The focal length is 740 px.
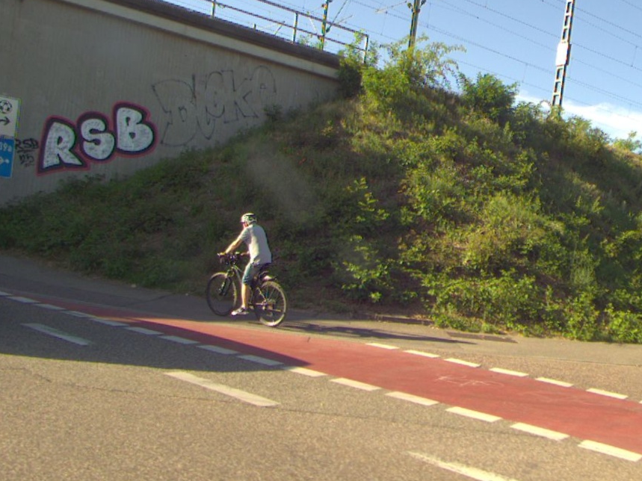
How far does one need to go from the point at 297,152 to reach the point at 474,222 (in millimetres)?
4868

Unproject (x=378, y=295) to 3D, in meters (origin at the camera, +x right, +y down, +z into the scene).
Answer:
(1.10, 0.99, 13.81)

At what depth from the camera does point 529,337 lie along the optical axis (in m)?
13.1

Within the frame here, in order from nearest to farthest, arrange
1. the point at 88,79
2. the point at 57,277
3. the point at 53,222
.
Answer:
the point at 57,277 → the point at 53,222 → the point at 88,79

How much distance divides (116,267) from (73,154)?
6671 millimetres

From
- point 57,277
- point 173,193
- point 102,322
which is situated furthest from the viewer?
point 173,193

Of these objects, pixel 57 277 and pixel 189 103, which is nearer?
pixel 57 277

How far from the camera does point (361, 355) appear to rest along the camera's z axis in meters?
9.61

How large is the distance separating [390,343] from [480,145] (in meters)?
11.9

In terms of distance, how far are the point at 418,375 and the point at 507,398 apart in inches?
49.5

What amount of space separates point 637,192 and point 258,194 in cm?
1536

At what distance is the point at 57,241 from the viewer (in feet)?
54.8

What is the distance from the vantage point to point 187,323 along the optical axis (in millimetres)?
10998

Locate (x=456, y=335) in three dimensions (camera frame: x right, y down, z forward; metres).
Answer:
(2.33, 1.57, 12.46)

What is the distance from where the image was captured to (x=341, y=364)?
879 centimetres

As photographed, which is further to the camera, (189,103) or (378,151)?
(189,103)

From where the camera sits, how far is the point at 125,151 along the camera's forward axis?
2136cm

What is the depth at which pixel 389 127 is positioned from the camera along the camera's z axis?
2049cm

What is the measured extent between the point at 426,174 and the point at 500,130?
5833 millimetres

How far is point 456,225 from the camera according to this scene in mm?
16927

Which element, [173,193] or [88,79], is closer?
[173,193]

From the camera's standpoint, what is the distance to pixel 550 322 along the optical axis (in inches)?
555

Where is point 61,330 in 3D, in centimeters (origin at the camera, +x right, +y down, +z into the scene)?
(-297, 102, 921)
